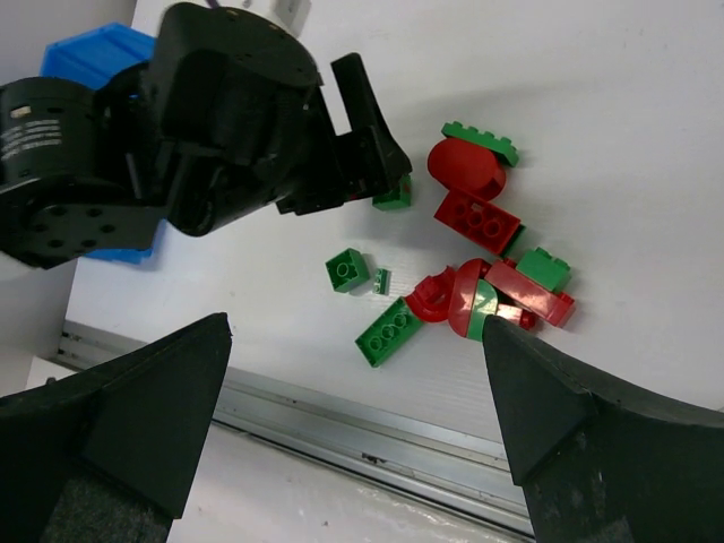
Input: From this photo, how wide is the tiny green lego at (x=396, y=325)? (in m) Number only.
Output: 0.034
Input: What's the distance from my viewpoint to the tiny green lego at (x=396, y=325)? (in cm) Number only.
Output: 39.7
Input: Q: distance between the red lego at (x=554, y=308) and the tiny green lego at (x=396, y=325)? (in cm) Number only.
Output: 13.8
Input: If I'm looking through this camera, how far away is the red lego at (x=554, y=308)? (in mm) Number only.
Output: 313
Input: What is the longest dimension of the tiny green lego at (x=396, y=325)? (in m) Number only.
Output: 0.061
